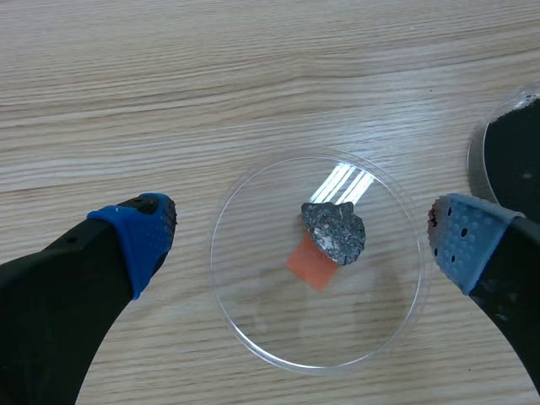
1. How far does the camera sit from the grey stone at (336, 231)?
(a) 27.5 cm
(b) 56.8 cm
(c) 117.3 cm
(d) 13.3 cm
(d)
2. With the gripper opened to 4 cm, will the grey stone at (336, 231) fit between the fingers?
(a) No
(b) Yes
(b)
